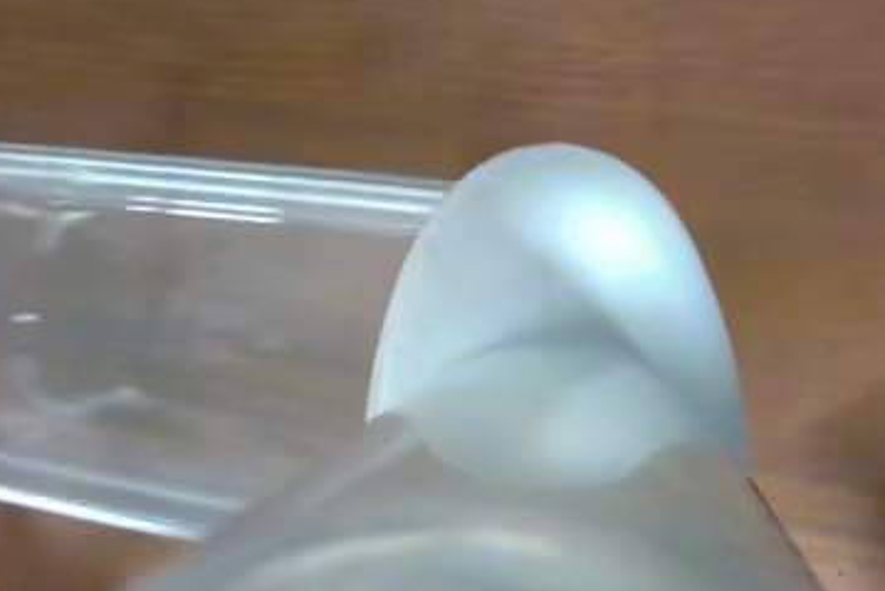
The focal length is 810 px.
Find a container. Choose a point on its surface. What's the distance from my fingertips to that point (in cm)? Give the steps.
Where the fingertips would meet: at (512, 521), depth ≈ 9.5 cm
Container: at (85, 354), depth ≈ 40.8 cm
Ahead = object depth - fingertip depth = 40.8 - 9.5 = 31.3 cm
Right of the fingertips ≈ -21.9 cm
Down from the fingertips ≈ 3.1 cm
Straight-line distance = √(ahead² + right² + down²) = √(31.3² + (-21.9)² + 3.1²) = 38.3 cm
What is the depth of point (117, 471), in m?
0.396
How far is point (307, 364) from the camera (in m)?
0.381
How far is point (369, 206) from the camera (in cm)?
38.5
